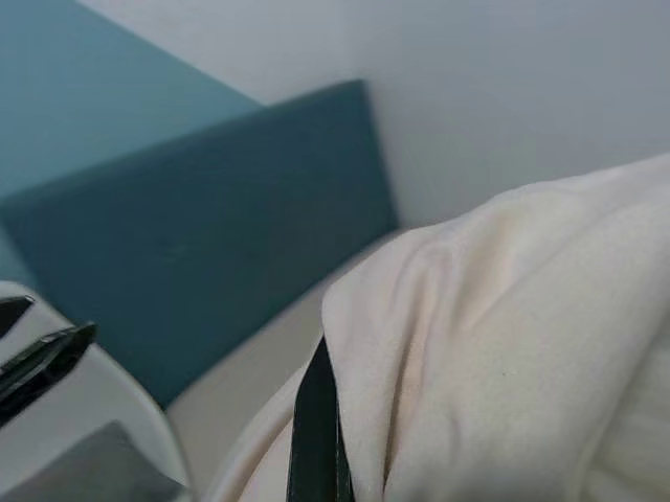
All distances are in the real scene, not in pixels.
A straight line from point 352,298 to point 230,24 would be 101.4 centimeters long.
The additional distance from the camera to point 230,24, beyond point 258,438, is 84.1 centimeters.
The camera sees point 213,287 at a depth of 89.9 centimeters.
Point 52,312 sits 73.1 centimeters from the camera.
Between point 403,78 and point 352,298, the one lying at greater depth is point 403,78.
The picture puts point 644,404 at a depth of 7.4 centimeters.
